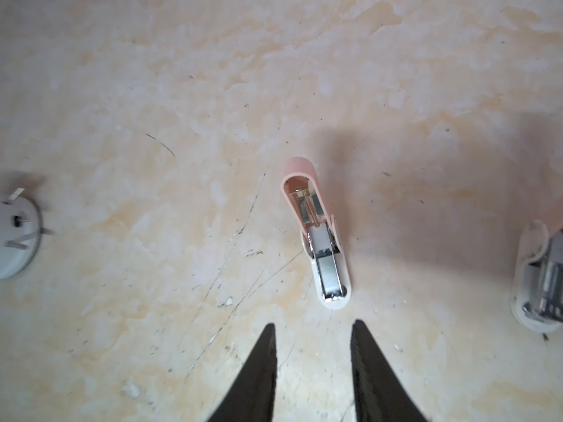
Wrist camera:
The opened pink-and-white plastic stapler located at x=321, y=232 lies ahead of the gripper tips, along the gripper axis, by 9.3 centimetres.
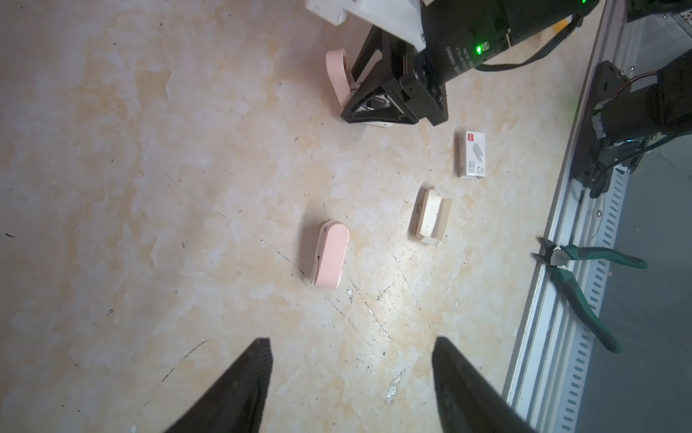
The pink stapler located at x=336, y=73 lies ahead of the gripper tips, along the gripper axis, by 21.9 centimetres.
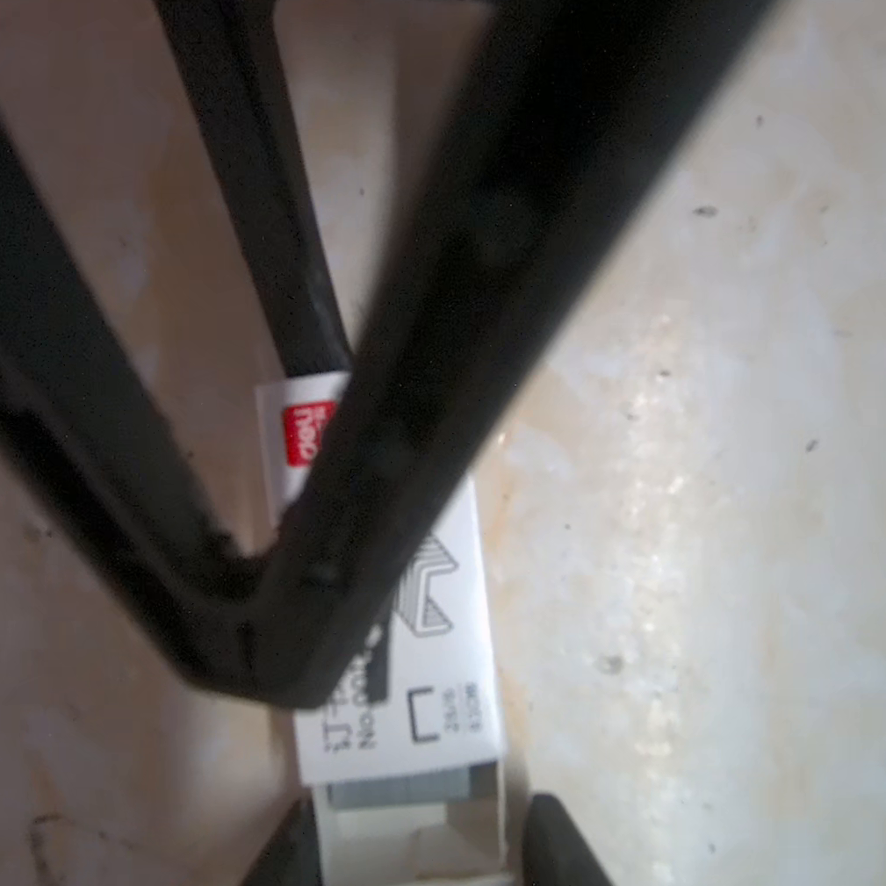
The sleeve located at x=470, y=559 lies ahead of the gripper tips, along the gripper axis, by 1.1 centimetres.
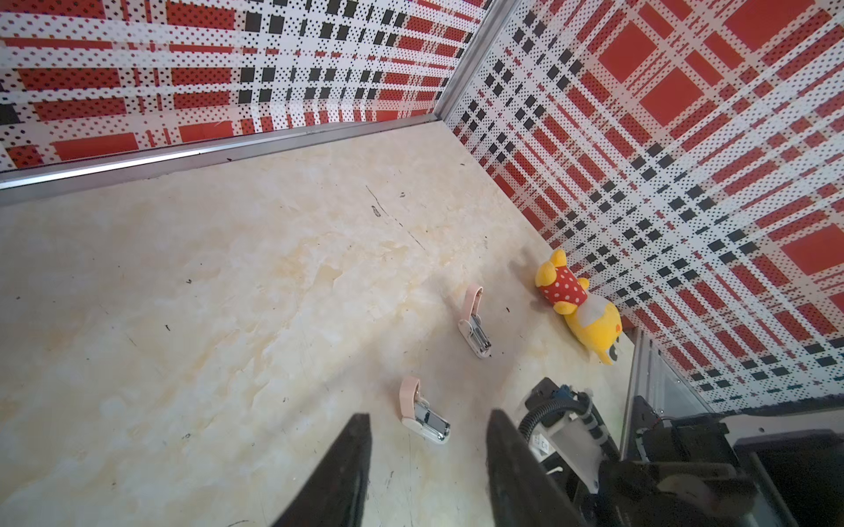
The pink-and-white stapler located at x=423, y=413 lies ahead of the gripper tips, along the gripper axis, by 17.4 centimetres.
